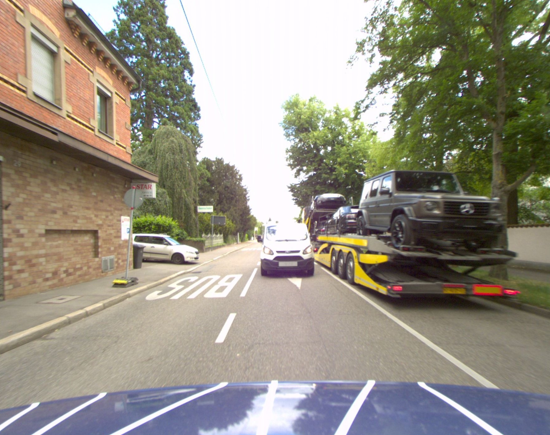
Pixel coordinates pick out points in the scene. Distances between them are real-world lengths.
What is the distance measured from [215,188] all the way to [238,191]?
10.8 ft

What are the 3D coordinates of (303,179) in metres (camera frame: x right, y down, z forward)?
(3.35, -4.29, 33.40)

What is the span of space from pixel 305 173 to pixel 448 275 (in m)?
24.3

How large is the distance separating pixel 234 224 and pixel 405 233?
1202 inches

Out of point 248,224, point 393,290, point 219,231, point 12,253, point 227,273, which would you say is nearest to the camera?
point 393,290

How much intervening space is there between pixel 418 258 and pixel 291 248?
19.1 ft

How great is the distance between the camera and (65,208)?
26.4 ft

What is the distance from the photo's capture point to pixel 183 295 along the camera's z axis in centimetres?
810

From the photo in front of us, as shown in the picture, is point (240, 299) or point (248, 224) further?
point (248, 224)

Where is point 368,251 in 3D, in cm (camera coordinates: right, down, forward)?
(231, 86, 702)

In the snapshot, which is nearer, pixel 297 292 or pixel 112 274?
pixel 297 292

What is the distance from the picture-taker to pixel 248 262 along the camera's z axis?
56.3 feet

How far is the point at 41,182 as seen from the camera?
727cm

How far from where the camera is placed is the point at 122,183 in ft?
36.5

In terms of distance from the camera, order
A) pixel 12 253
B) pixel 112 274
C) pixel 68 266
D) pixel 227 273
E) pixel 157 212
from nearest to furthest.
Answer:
pixel 12 253 → pixel 68 266 → pixel 112 274 → pixel 227 273 → pixel 157 212

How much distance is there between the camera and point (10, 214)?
6.36 m

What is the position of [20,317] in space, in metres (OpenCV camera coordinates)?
(-5.01, 1.96, 5.52)

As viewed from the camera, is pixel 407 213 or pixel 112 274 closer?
pixel 407 213

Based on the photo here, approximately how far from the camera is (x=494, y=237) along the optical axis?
4.70 m

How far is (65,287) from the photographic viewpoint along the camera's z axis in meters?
7.85

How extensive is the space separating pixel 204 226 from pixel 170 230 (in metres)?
15.5

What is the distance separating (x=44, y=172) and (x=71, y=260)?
8.50 ft

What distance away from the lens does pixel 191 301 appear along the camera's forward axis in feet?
23.9
